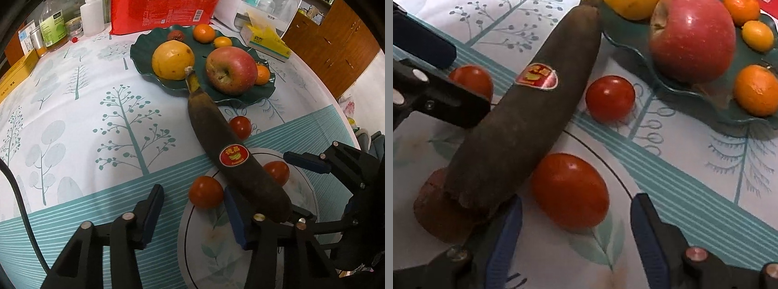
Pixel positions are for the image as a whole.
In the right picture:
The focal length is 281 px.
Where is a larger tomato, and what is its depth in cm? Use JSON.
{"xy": [569, 190], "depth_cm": 11.1}
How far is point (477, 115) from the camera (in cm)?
13.2
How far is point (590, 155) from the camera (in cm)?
15.2
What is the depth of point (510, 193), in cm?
10.3
